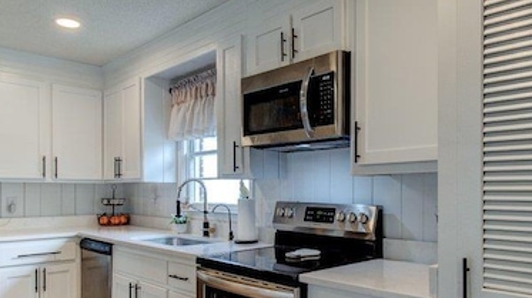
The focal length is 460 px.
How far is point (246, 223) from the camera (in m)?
2.945
